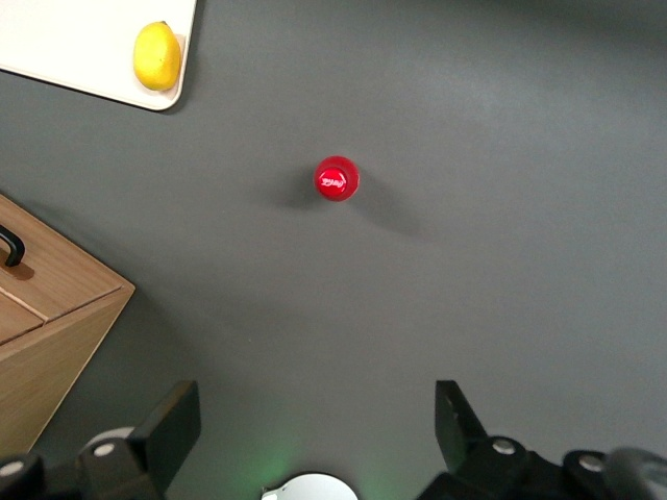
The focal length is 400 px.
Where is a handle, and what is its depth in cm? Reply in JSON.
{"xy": [17, 249], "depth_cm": 46.1}
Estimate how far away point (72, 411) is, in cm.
66.0
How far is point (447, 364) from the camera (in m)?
0.62
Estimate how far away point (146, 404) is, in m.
0.65
